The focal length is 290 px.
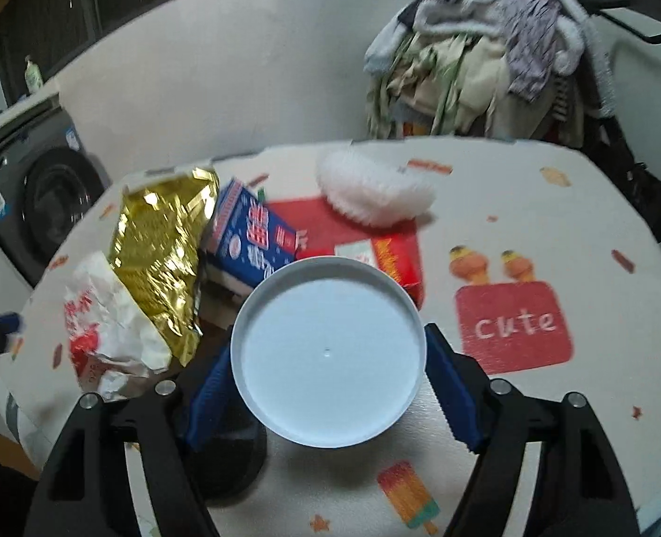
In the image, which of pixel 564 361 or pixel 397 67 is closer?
pixel 564 361

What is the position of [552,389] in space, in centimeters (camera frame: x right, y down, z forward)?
(15.1, 8.5, 14.1)

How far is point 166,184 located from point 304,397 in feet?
0.518

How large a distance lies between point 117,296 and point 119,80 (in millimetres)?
1185

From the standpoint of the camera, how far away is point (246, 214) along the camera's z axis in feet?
0.678

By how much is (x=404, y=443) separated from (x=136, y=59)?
130.4 cm

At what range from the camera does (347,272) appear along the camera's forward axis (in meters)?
0.112

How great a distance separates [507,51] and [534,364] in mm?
663

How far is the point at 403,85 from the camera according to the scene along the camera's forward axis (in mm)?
652

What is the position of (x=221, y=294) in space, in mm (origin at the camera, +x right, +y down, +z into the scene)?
(-77, 19, 195)

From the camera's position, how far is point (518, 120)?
0.489 m

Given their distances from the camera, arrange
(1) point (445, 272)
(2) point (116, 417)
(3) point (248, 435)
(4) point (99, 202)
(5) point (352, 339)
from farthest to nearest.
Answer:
(4) point (99, 202), (1) point (445, 272), (3) point (248, 435), (5) point (352, 339), (2) point (116, 417)

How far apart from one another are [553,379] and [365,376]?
6.10 inches

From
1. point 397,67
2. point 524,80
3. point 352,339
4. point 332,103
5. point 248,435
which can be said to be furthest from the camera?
point 332,103

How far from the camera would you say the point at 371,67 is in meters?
0.769

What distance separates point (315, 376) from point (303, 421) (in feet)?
0.056

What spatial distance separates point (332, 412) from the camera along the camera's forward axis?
0.301 feet

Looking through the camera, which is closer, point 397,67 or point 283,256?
point 283,256

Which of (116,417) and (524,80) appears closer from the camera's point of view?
(116,417)

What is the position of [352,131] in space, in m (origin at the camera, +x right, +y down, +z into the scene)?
(0.089, -0.550, 1.070)

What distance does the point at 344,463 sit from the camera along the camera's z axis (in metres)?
0.144

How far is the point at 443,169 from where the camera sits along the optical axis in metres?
0.338

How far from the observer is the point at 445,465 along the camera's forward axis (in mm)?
131
